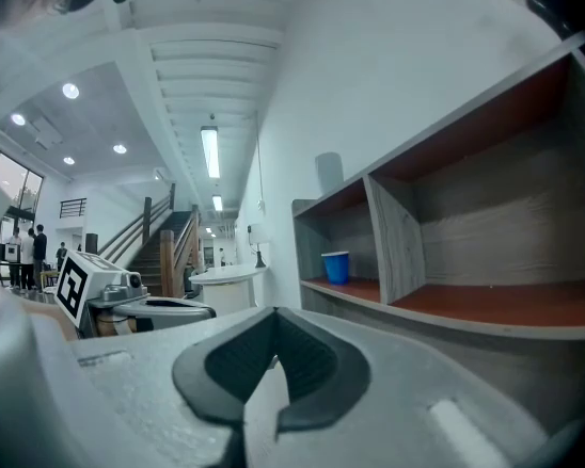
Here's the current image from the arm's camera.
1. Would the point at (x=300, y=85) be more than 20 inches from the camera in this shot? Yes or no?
yes
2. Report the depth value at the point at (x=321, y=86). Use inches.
20.3 inches
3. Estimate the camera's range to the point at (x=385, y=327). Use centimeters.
34.5 centimeters
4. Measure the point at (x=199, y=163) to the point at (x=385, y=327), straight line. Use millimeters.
3303 millimeters
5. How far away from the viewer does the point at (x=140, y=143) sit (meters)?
2.050 meters
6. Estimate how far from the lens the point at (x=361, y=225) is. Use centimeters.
42.8 centimeters
